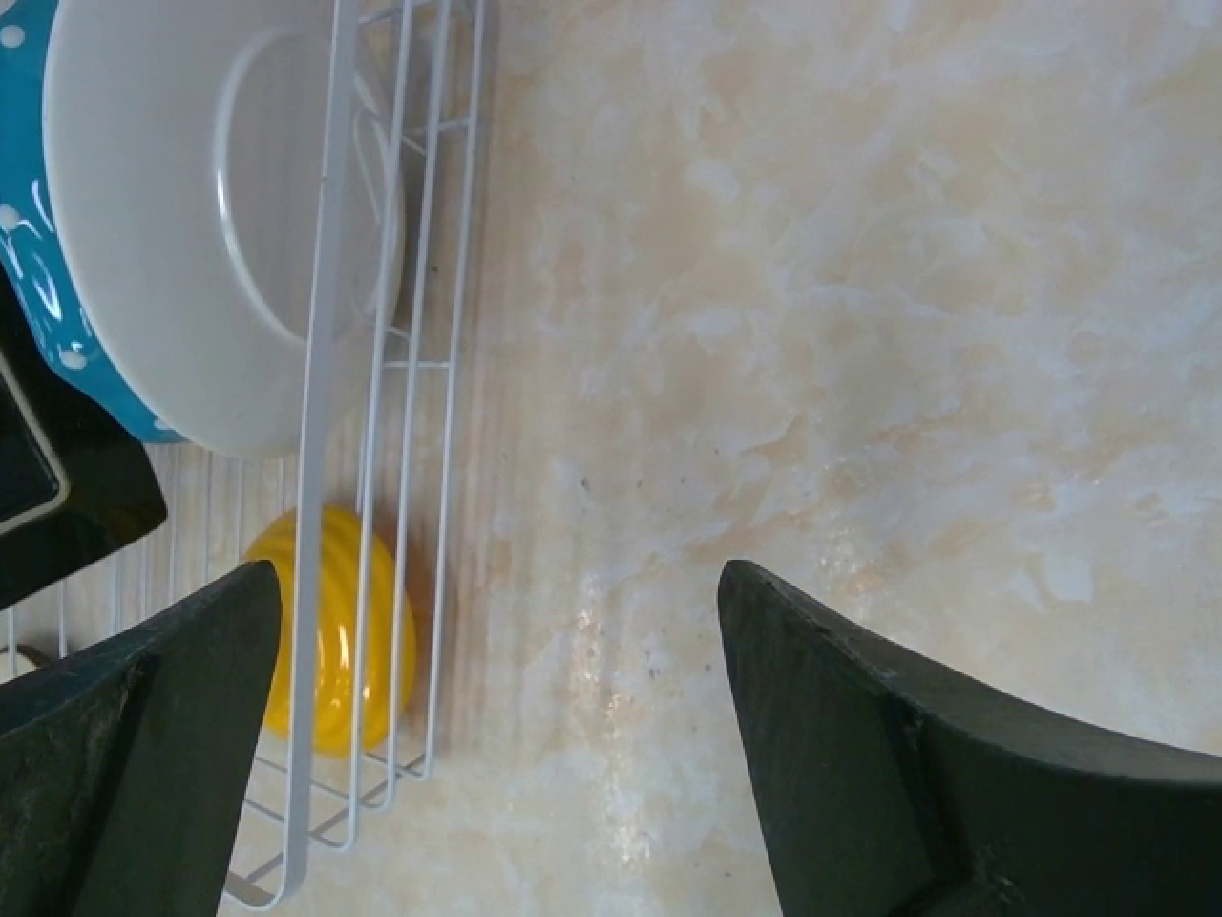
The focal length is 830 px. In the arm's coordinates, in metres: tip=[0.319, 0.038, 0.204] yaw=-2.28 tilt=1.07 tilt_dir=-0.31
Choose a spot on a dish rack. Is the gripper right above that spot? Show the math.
Dish rack: pixel (422, 48)
Going straight down, the gripper lands at: (806, 551)
Error right in the picture ≈ -0.180 m
Error up in the picture ≈ 0.250 m
Picture right, in the arm's axes = (cos(yaw), sin(yaw)) = (cos(-2.28), sin(-2.28)) = (-0.651, -0.759)
Picture up, in the arm's axes = (-sin(yaw), cos(yaw)) = (0.759, -0.651)
Move = error right × picture right + error up × picture up = -0.180 × (-0.651, -0.759) + 0.250 × (0.759, -0.651) = (0.307, -0.026) m
Target = tip + move = (0.319, 0.038) + (0.307, -0.026) = (0.626, 0.012) m
Length of the move = √(0.307² + (-0.026)²) = 0.308 m
Lined up (within 0.02 m)? 0.308 ≥ 0.02, so no
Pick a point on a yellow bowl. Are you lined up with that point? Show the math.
Yellow bowl: pixel (344, 621)
Going straight down, the gripper lands at: (806, 551)
Error right in the picture ≈ -0.169 m
Error up in the picture ≈ -0.030 m
Picture right, in the arm's axes = (cos(yaw), sin(yaw)) = (cos(-2.28), sin(-2.28)) = (-0.651, -0.759)
Picture up, in the arm's axes = (-sin(yaw), cos(yaw)) = (0.759, -0.651)
Move = error right × picture right + error up × picture up = -0.169 × (-0.651, -0.759) + (-0.030) × (0.759, -0.651) = (0.087, 0.148) m
Target = tip + move = (0.319, 0.038) + (0.087, 0.148) = (0.406, 0.186) m
Length of the move = √(0.087² + 0.148²) = 0.172 m
Lined up (within 0.02 m)? 0.172 ≥ 0.02, so no
